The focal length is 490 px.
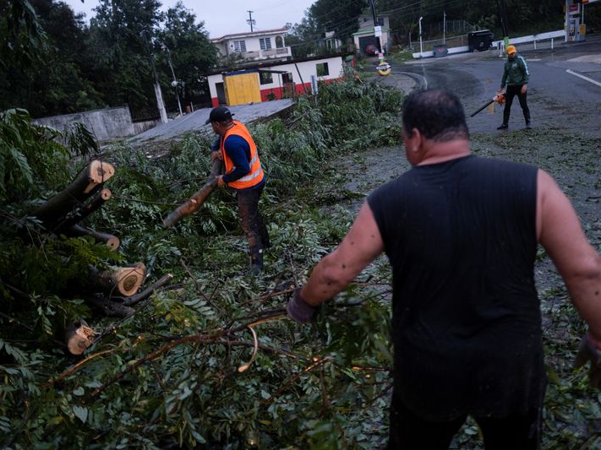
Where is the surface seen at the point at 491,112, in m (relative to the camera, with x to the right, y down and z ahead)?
(4.44, -2.61, 11.42)

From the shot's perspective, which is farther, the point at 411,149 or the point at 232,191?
the point at 232,191

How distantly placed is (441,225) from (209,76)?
34.5 metres

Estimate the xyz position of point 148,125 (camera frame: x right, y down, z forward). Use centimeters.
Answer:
(-937, -614, 3013)

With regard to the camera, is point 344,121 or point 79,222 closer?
point 79,222

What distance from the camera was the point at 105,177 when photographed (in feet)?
13.6

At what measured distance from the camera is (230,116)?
467 centimetres

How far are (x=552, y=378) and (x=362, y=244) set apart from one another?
121cm

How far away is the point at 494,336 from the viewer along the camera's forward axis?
1.57m

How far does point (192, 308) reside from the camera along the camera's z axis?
3.11m

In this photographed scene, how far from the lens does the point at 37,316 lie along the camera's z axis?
3.62 metres

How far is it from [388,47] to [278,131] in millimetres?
53357

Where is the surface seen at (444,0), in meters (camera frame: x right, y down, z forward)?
(16.80, -26.29, 57.39)

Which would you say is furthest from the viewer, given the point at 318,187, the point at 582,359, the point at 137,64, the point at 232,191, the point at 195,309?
the point at 137,64

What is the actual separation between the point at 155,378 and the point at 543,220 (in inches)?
94.2

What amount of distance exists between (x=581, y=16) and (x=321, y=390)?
142ft

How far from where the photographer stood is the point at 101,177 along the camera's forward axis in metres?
4.12

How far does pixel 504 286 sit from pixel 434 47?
161 feet

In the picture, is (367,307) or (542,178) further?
(367,307)

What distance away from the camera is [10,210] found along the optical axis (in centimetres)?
418

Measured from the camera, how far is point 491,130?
395 inches

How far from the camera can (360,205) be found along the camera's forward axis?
6750 millimetres

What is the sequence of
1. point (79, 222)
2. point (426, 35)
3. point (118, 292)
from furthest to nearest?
point (426, 35) > point (79, 222) > point (118, 292)
